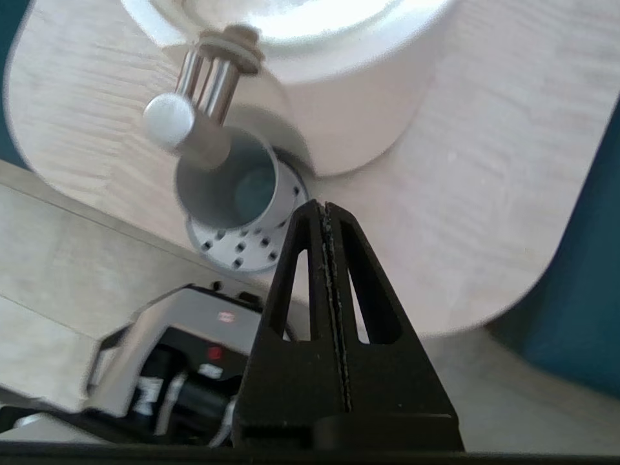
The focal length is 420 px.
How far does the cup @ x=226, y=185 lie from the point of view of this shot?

Roughly 0.314 metres from the viewpoint.

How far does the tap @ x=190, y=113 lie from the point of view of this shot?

Roughly 0.174 metres from the viewpoint.

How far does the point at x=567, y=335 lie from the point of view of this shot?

Roughly 0.680 metres from the viewpoint.

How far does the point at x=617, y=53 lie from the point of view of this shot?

Roughly 0.409 metres from the viewpoint.

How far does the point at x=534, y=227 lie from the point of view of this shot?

Roughly 0.405 metres from the viewpoint.

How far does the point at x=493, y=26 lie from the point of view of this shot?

Roughly 0.426 metres from the viewpoint.

